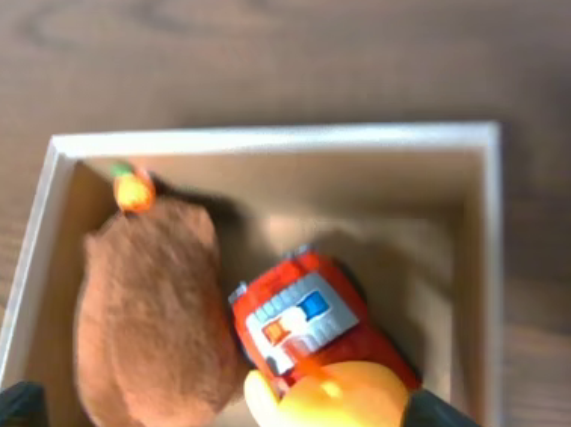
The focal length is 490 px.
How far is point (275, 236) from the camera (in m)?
0.285
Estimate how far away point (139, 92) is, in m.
0.355
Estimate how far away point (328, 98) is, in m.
0.305
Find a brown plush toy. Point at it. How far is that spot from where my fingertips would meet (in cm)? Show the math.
Where the fingertips would meet: pixel (216, 426), depth ≈ 9.5 cm
Brown plush toy: pixel (156, 355), depth ≈ 19.8 cm
Forward = object depth − fingertip depth = 19.8 − 9.5 = 10.3 cm
Right of the fingertips ≈ -2.5 cm
Down from the fingertips ≈ 0.9 cm
Total distance = √(forward² + right² + down²) = √(10.3² + (-2.5)² + 0.9²) = 10.6 cm
